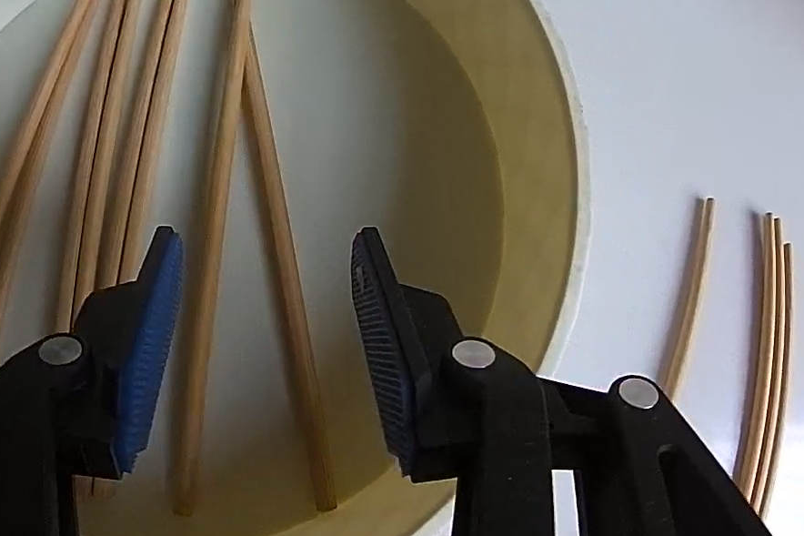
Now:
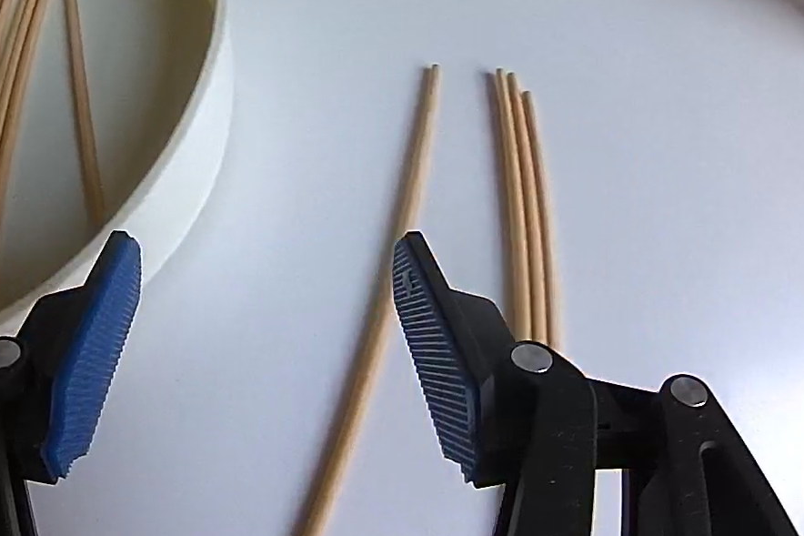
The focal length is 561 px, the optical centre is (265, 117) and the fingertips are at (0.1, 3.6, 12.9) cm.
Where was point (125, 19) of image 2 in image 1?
[310, 43]
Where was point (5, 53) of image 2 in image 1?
[137, 62]
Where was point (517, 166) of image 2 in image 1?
[772, 329]
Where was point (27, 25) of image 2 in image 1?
[165, 29]
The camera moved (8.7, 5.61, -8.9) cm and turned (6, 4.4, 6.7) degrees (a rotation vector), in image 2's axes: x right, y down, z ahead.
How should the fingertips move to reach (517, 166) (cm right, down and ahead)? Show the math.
In image 1: (772, 329)
Lens distortion: too large to triangulate
Estimated depth ≈ 23.7 cm
Right of the camera ≈ 11.5 cm
Down from the camera ≈ 2.2 cm
From the fingertips = (right, down, depth) − fingertips = (11.5, 2.2, 23.7) − (0.1, 3.6, 12.9) = (11.4, -1.4, 10.8) cm
Is that point where the fingertips would close? no
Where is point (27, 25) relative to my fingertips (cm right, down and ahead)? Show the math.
In image 1: (165, 29)
Lens distortion: too large to triangulate
Estimated depth ≈ 31.5 cm
Right of the camera ≈ -14.4 cm
Down from the camera ≈ -5.6 cm
From the fingertips = (right, down, depth) − fingertips = (-14.4, -5.6, 31.5) − (0.1, 3.6, 12.9) = (-14.5, -9.2, 18.6) cm
Is that point where the fingertips would close? no
